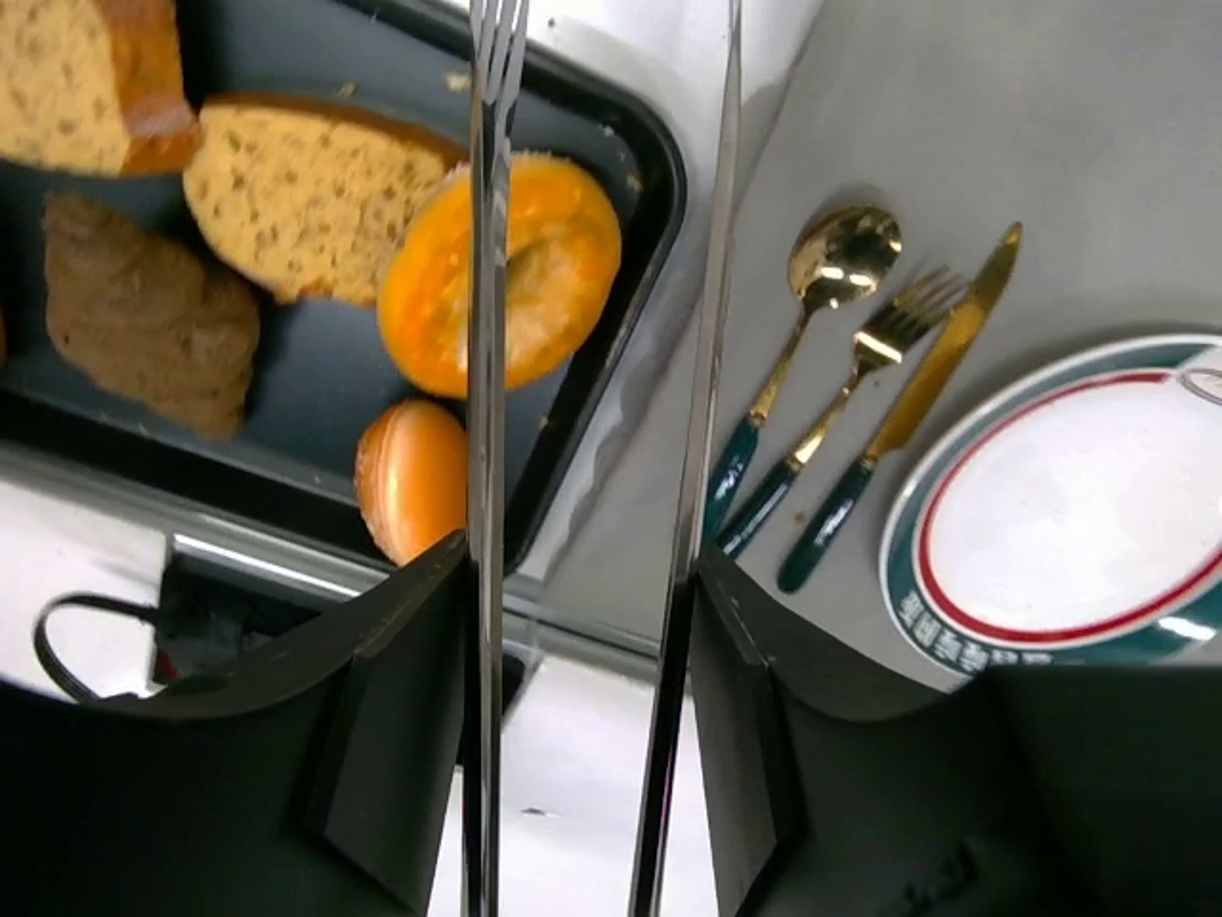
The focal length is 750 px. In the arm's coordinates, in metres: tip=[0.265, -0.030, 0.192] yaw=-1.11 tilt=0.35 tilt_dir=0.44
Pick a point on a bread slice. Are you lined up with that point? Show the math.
Bread slice: pixel (308, 190)
Going straight down, the gripper lands at: (595, 298)
Error right in the picture ≈ -0.104 m
Error up in the picture ≈ 0.038 m
Picture right, in the arm's axes = (cos(yaw), sin(yaw)) = (cos(-1.11), sin(-1.11)) = (0.445, -0.896)
Picture up, in the arm's axes = (-sin(yaw), cos(yaw)) = (0.896, 0.445)
Move = error right * picture right + error up * picture up = -0.104 * (0.445, -0.896) + 0.038 * (0.896, 0.445) = (-0.012, 0.110) m
New position = tip + move = (0.265, -0.030) + (-0.012, 0.110) = (0.253, 0.080) m
Distance to move = sqrt((-0.012)^2 + 0.110^2) = 0.111 m
Lined up (within 0.02 m)? 0.111 >= 0.02, so no
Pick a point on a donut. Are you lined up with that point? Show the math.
Donut: pixel (566, 243)
Going straight down, the gripper lands at: (595, 298)
Error right in the picture ≈ -0.010 m
Error up in the picture ≈ 0.023 m
Picture right, in the arm's axes = (cos(yaw), sin(yaw)) = (cos(-1.11), sin(-1.11)) = (0.445, -0.896)
Picture up, in the arm's axes = (-sin(yaw), cos(yaw)) = (0.896, 0.445)
Move = error right * picture right + error up * picture up = -0.010 * (0.445, -0.896) + 0.023 * (0.896, 0.445) = (0.016, 0.019) m
New position = tip + move = (0.265, -0.030) + (0.016, 0.019) = (0.281, -0.011) m
Distance to move = sqrt(0.016^2 + 0.019^2) = 0.025 m
Lined up (within 0.02 m)? 0.025 >= 0.02, so no
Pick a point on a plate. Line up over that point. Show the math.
Plate: pixel (1054, 533)
Going straight down, the gripper lands at: (595, 298)
Error right in the picture ≈ 0.224 m
Error up in the picture ≈ -0.122 m
Picture right, in the arm's axes = (cos(yaw), sin(yaw)) = (cos(-1.11), sin(-1.11)) = (0.445, -0.896)
Picture up, in the arm's axes = (-sin(yaw), cos(yaw)) = (0.896, 0.445)
Move = error right * picture right + error up * picture up = 0.224 * (0.445, -0.896) + (-0.122) * (0.896, 0.445) = (-0.010, -0.255) m
New position = tip + move = (0.265, -0.030) + (-0.010, -0.255) = (0.255, -0.285) m
Distance to move = sqrt((-0.010)^2 + (-0.255)^2) = 0.255 m
Already lined up (within 0.02 m)? 0.255 >= 0.02, so no
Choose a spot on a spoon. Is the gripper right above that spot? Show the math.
Spoon: pixel (846, 249)
Going straight down, the gripper lands at: (595, 298)
Error right in the picture ≈ 0.096 m
Error up in the picture ≈ 0.017 m
Picture right, in the arm's axes = (cos(yaw), sin(yaw)) = (cos(-1.11), sin(-1.11)) = (0.445, -0.896)
Picture up, in the arm's axes = (-sin(yaw), cos(yaw)) = (0.896, 0.445)
Move = error right * picture right + error up * picture up = 0.096 * (0.445, -0.896) + 0.017 * (0.896, 0.445) = (0.058, -0.078) m
New position = tip + move = (0.265, -0.030) + (0.058, -0.078) = (0.323, -0.108) m
Distance to move = sqrt(0.058^2 + (-0.078)^2) = 0.097 m
Lined up (within 0.02 m)? 0.097 >= 0.02, so no
